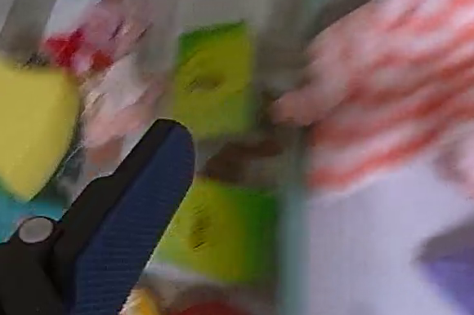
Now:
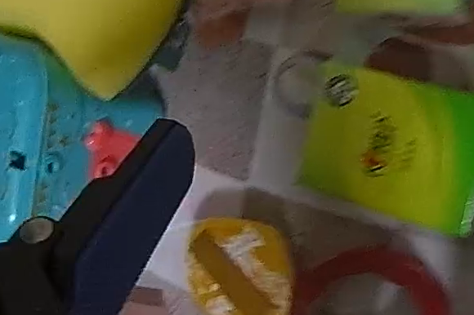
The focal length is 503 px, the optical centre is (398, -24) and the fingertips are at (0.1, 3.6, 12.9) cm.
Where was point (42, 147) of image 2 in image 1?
out of view
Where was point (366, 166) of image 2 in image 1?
[191, 243]
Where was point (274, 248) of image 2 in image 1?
[147, 304]
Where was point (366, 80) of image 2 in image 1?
[190, 184]
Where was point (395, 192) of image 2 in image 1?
[215, 263]
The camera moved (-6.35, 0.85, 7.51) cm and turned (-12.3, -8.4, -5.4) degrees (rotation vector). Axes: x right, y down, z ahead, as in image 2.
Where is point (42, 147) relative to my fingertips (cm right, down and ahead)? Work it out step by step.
In image 1: out of view, so can't triangulate
Estimated depth ≈ 13.6 cm
Right of the camera ≈ -12.5 cm
Down from the camera ≈ 6.0 cm
Offset = (right, down, depth) - fingertips = (-12.5, 6.0, 13.6) - (0.1, 3.6, 12.9) = (-12.6, 2.4, 0.7) cm
Would closing now pinch that exact spot? no
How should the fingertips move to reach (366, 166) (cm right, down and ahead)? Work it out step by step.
In image 1: (191, 243)
Lens distortion: too large to triangulate
Estimated depth ≈ 15.5 cm
Right of the camera ≈ -1.0 cm
Down from the camera ≈ 6.2 cm
Offset = (right, down, depth) - fingertips = (-1.0, 6.2, 15.5) - (0.1, 3.6, 12.9) = (-1.1, 2.6, 2.6) cm
Would closing now pinch that exact spot? no
